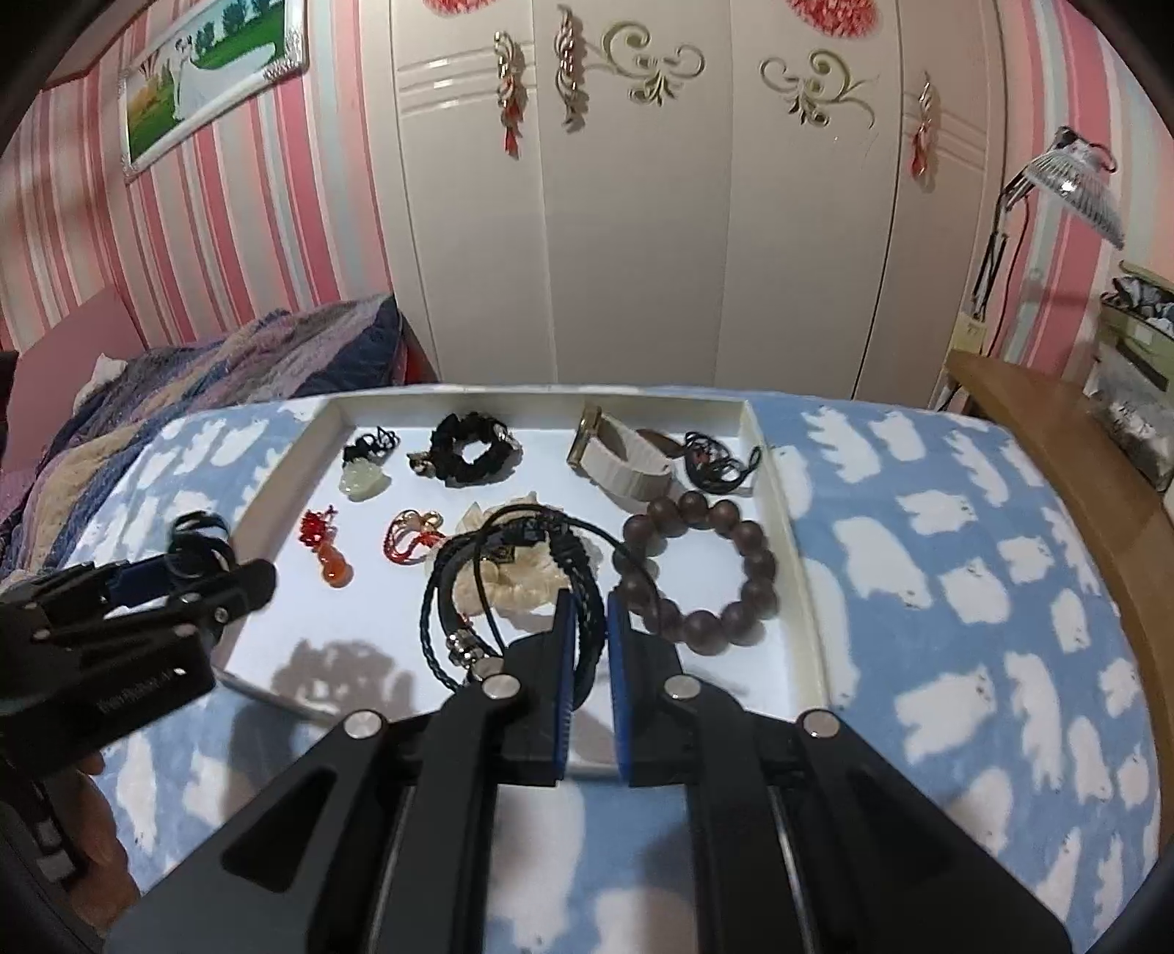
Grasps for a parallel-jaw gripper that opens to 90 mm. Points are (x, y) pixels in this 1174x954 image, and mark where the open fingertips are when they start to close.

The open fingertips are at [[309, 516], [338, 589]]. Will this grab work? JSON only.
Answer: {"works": true}

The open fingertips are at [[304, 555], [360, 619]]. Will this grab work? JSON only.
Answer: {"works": false, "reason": "finger_hits_object"}

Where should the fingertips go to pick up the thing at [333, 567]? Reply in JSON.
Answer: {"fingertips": [[300, 516], [352, 595]]}

